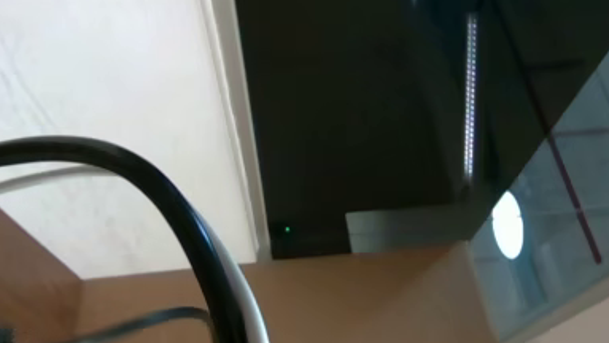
At what distance from the camera does pixel (x=473, y=197) appear? (Unit: m)
Answer:
1.033
What's the z-distance of pixel (x=307, y=277) from the camera? (Unit: m)
Answer:
1.012
Depth to pixel (x=155, y=26), please. (Unit: m)
Answer:
0.479
